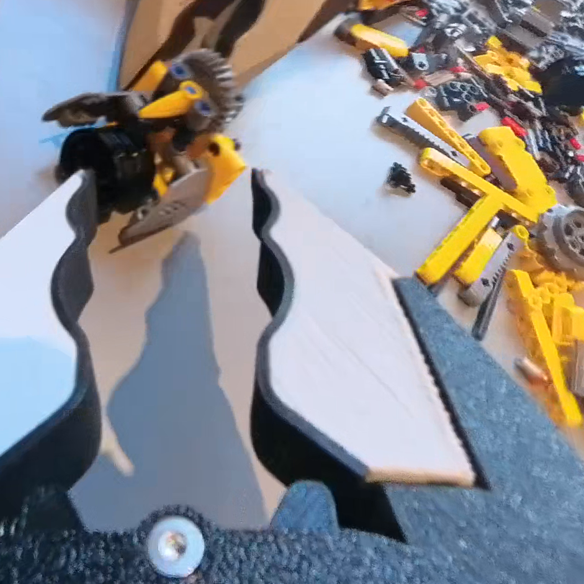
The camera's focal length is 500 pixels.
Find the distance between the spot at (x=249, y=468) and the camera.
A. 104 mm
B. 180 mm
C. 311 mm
B
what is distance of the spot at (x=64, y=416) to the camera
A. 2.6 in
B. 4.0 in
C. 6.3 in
A
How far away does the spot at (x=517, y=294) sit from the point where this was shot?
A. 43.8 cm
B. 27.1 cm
B
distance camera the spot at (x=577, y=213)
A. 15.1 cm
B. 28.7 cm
B
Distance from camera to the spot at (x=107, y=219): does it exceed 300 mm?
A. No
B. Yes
A
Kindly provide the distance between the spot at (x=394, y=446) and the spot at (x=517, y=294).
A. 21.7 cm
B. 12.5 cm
A
